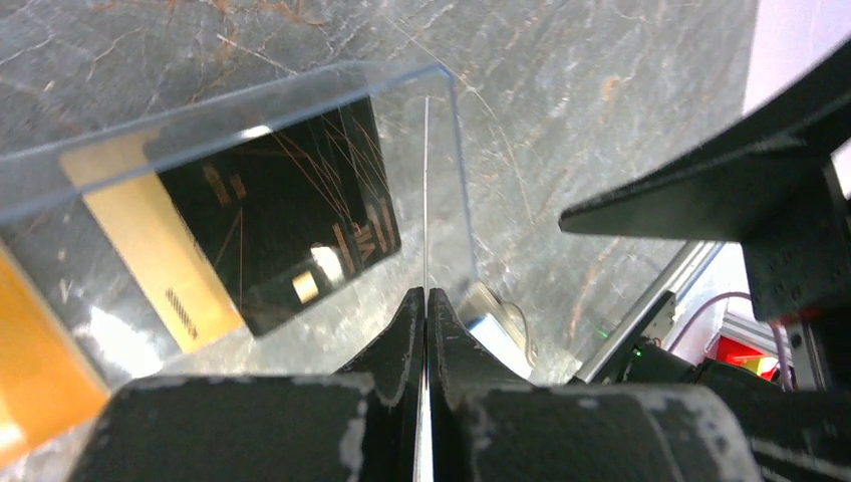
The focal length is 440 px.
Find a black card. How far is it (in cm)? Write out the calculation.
Position in the image: (291, 201)
Endpoints: (206, 255), (388, 189)
Span in the image = sqrt((388 - 206)^2 + (255 - 189)^2) = 194 px
Actual span: about 7.9 cm
Distance = focal length * actual span / span in the image = 440 * 7.9 / 194 = 17.9 cm
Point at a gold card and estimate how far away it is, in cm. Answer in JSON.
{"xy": [140, 236], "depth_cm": 15.7}
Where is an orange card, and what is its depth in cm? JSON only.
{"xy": [29, 366], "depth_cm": 13.9}
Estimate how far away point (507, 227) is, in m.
0.29
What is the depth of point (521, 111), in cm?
26.3
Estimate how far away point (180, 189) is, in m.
0.14
